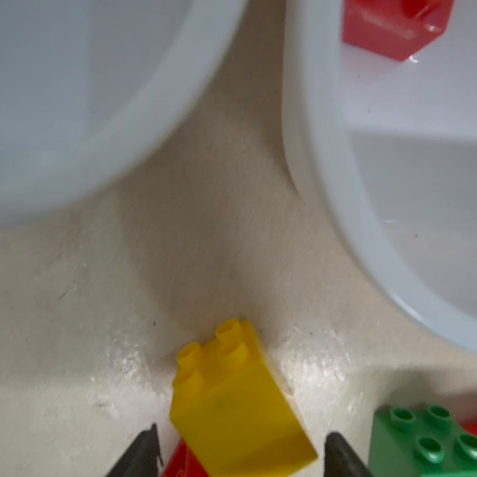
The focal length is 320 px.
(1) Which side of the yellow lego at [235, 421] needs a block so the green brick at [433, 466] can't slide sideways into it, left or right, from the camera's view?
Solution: Right
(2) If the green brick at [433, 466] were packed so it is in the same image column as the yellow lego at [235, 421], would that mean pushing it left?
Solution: Yes
